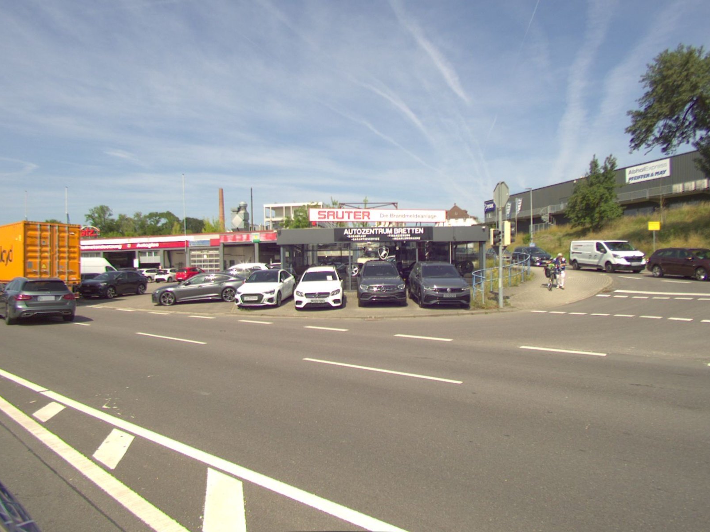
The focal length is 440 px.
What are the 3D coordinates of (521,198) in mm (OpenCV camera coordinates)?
(30018, -11881, 80947)

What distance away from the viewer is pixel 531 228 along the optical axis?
7865 cm

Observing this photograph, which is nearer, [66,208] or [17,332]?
[17,332]

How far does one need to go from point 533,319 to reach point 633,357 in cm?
561

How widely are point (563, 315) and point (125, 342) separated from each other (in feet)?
41.6

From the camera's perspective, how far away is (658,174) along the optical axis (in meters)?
55.5

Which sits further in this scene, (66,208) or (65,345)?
(66,208)

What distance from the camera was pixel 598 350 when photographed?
29.5ft

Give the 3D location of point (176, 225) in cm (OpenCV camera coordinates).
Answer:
(-3168, -690, 7735)

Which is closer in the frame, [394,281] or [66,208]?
[394,281]

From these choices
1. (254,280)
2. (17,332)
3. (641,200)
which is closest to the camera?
(17,332)

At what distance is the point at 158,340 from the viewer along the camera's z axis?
10.6 metres

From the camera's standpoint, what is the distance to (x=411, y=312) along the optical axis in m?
16.0

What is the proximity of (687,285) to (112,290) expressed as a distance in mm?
29669

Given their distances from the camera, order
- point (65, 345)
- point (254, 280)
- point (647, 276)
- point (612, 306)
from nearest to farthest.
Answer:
point (65, 345) → point (612, 306) → point (254, 280) → point (647, 276)

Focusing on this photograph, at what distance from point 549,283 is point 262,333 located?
1356cm

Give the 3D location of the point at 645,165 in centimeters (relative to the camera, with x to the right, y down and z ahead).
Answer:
(3657, -1236, 5698)

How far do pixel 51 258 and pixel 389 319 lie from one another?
1611 cm

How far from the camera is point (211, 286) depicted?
2033 cm

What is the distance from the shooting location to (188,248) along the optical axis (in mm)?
50986

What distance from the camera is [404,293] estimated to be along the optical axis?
1674 centimetres

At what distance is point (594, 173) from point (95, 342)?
54.2 m

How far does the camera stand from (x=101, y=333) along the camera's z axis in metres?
11.8
